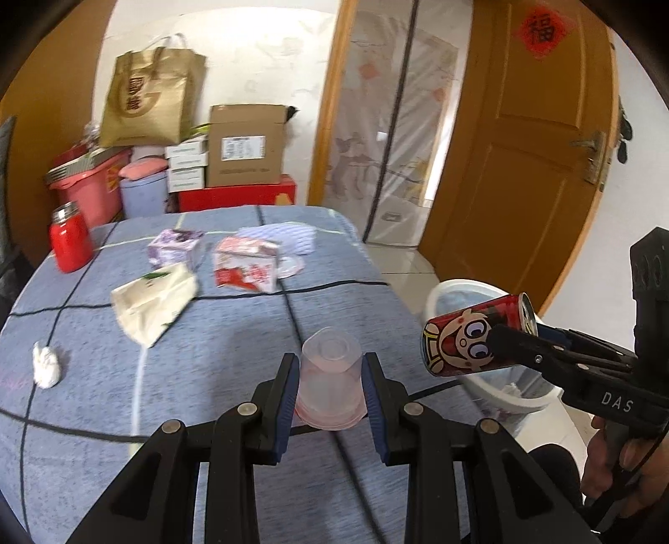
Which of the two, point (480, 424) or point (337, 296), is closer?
point (480, 424)

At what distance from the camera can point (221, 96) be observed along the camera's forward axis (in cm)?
65.3

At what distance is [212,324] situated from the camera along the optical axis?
9.37 inches

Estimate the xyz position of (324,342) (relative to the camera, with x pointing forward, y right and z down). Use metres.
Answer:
(0.157, -0.004, 0.031)

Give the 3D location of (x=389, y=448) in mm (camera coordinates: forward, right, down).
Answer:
(65, 17, 46)

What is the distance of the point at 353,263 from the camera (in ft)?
1.199

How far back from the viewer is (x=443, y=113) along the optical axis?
43.90 inches

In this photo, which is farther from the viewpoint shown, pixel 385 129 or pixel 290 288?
pixel 385 129

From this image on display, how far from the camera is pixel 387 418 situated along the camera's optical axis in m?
0.075

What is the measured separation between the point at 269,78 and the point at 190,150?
400 mm

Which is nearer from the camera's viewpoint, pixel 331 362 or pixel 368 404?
pixel 368 404

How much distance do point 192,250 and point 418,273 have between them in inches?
52.65

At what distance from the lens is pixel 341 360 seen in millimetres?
147

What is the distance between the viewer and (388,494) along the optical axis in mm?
134

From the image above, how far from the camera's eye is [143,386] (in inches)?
6.49

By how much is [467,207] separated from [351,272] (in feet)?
3.634

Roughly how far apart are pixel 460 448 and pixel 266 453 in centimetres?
6.0

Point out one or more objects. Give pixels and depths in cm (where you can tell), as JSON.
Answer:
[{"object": "small clear plastic cup", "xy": [329, 379]}, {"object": "smaller purple carton", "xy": [174, 247], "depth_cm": 27.8}, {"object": "glossy gold paper bag", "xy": [152, 105]}, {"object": "dented red-and-white carton", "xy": [246, 270], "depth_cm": 27.3}, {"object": "red jar", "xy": [69, 242]}, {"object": "round clear lid", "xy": [290, 266]}]
